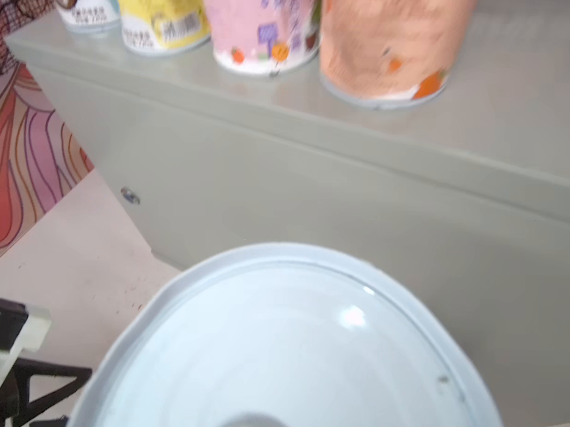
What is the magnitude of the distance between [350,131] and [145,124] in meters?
0.174

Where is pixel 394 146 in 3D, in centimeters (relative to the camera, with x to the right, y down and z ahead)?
(5.5, -3.2, 16.0)

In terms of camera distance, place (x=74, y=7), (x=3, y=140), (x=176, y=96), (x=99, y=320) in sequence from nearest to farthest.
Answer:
(x=176, y=96)
(x=74, y=7)
(x=99, y=320)
(x=3, y=140)

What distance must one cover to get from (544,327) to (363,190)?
14.4 centimetres

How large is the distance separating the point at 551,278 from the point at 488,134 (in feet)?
0.283

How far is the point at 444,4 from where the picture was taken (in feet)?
0.444

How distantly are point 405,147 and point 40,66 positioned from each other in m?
0.306

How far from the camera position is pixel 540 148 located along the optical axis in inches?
5.80

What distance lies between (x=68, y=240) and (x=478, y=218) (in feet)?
2.111

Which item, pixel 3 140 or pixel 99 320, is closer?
pixel 99 320

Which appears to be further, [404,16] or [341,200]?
[341,200]

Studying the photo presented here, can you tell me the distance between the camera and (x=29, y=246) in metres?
0.559

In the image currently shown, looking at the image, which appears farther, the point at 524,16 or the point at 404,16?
the point at 524,16

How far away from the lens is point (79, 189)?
2.088 ft

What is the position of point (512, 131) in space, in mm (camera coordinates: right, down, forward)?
(109, -37, 155)

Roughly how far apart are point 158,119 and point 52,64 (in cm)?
10.7

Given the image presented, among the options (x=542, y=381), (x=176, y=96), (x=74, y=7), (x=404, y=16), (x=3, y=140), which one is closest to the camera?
(x=404, y=16)

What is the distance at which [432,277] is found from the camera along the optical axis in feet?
0.735

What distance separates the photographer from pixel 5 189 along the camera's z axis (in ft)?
1.916

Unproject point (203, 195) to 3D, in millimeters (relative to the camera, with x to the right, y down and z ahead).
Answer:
(-80, -16, 294)

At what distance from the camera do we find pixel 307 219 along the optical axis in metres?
0.244

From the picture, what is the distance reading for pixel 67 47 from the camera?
0.236 metres

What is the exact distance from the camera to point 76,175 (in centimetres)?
70.7
